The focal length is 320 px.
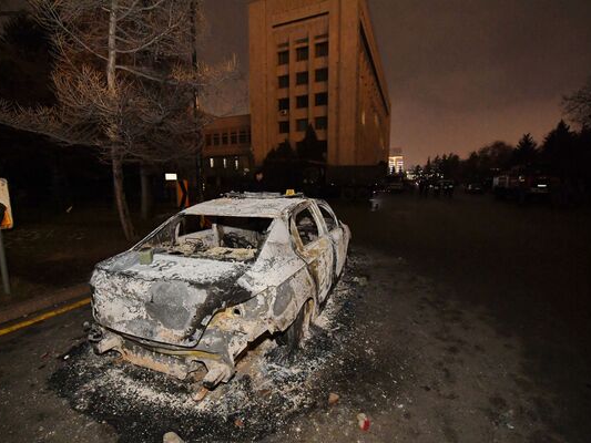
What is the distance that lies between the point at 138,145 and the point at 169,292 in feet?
23.2

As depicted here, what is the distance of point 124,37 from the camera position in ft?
27.1

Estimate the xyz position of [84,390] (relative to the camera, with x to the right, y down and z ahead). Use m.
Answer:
(-1.91, 1.53, 2.79)

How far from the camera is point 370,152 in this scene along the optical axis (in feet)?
189

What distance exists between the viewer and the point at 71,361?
3.24 meters

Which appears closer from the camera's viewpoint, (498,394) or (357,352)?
(498,394)

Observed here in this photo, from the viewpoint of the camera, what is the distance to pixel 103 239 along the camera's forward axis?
8.72 meters

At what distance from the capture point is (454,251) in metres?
8.44

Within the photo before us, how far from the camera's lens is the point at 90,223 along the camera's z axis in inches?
471

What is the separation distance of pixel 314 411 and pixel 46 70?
737 inches

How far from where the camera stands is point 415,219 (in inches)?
573

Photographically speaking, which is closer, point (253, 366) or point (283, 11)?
point (253, 366)

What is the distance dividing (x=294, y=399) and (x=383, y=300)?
8.97 feet

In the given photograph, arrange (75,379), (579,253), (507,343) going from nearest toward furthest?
1. (75,379)
2. (507,343)
3. (579,253)

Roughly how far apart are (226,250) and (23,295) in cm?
358

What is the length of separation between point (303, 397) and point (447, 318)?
2.67 m

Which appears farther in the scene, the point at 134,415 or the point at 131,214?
the point at 131,214

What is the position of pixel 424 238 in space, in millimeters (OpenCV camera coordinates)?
(4009, 538, 10178)

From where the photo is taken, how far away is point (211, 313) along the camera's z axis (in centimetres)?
245

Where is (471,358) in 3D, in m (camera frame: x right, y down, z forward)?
(1.88, 1.47, 3.50)

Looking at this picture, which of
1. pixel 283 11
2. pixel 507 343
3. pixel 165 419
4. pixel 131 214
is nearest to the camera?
pixel 165 419

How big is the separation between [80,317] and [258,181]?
5885 mm

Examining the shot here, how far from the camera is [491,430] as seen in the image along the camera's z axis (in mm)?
2494
